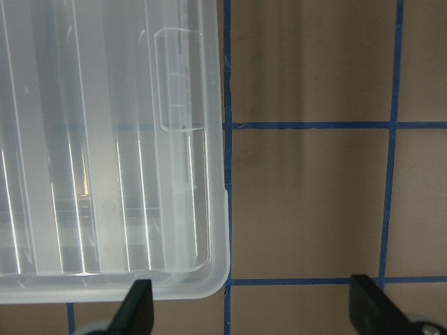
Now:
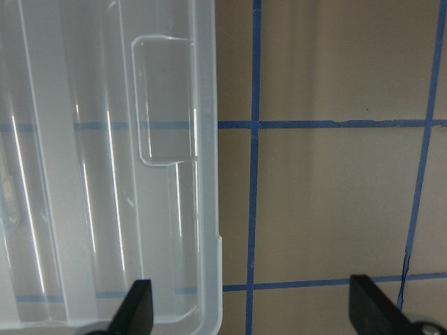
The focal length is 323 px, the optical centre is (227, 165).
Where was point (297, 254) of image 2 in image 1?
[427, 249]
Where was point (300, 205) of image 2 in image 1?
[431, 201]
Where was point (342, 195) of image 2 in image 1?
out of view
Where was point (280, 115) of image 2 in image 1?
[416, 116]
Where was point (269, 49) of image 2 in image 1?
[408, 58]
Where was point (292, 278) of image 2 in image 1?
[421, 273]
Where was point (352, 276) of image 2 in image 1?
on the gripper
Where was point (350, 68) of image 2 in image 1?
out of view
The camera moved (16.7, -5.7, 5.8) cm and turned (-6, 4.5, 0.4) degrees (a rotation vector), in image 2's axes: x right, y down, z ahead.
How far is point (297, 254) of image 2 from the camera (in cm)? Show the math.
Match in image 1: (427, 249)
Lens distortion: small
Without the rotation = (427, 249) rotated by (6, -4.5, -0.4) degrees = (390, 210)
Parallax in x = 390 - 297 = 93 px
Pixels from centre = 390 - 227 = 163 px
Depth = (focal length * move right - pixels from centre * move ahead) / parallax = (323 * 16.7 - 163 * 5.8) / 93 = (5394.1 - 945.4) / 93 = 4448.7 / 93 = 47.8 cm
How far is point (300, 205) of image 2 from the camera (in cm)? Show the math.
Match in image 1: (431, 201)
Lens distortion: small
Without the rotation = (431, 201) rotated by (6, -4.5, -0.4) degrees = (396, 165)
Parallax in x = 396 - 300 = 96 px
Pixels from centre = 396 - 227 = 169 px
Depth = (focal length * move right - pixels from centre * move ahead) / parallax = (323 * 16.7 - 169 * 5.8) / 96 = (5394.1 - 980.2) / 96 = 4413.9 / 96 = 46.0 cm
